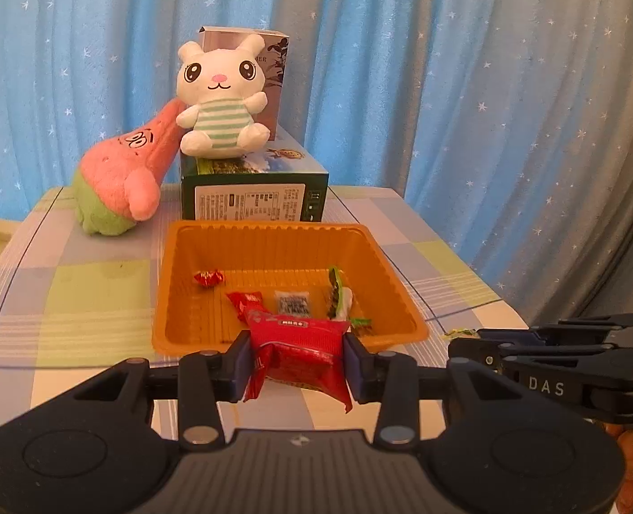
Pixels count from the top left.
**I'd like the distance from the camera to the spot at pixel (251, 224).
1) 21.5 cm
2) 43.0 cm**
2

**Range to the spot at pixel (564, 312)?
1) 417.6 cm
2) 109.6 cm
3) 213.9 cm
4) 56.1 cm**
2

**Please tell me the depth of the spot at pixel (266, 129) as seen from the camera.
1) 39.6 cm
2) 20.6 cm**
1

**what is distance between the spot at pixel (564, 312) and the spot at pixel (161, 125)
1) 148.8 cm
2) 34.3 cm
3) 309.9 cm
4) 71.5 cm**
1

**I want to know how far the spot at pixel (161, 125) is from the camera.
1) 45.8 cm
2) 67.0 cm**
1

**Checking: how far is the spot at pixel (248, 43) from my camera right now?
1) 39.8 cm
2) 22.5 cm
3) 70.2 cm**
1

**Need the farther of the spot at pixel (545, 197) and the spot at pixel (412, 27) from the camera.
1) the spot at pixel (545, 197)
2) the spot at pixel (412, 27)**
1

